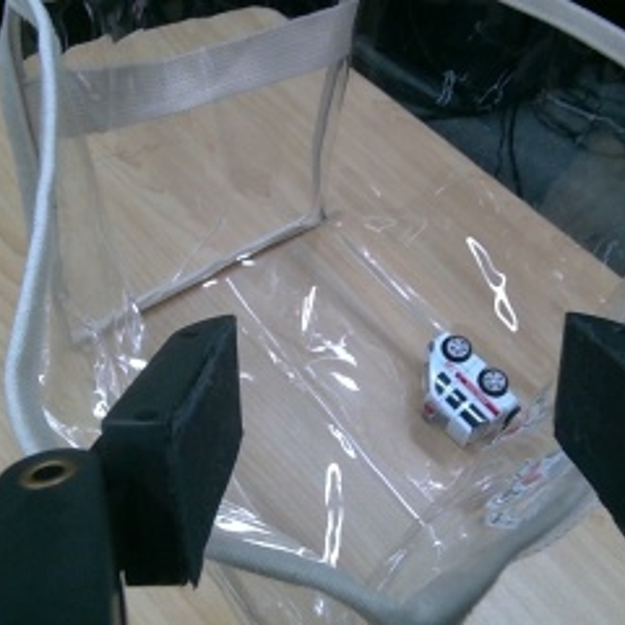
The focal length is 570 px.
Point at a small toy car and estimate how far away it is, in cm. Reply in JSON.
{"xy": [472, 404], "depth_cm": 30.9}
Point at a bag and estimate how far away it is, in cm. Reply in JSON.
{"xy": [204, 214], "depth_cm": 40.3}
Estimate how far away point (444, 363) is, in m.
0.325
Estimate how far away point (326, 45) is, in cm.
28.2
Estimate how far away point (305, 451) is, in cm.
31.2
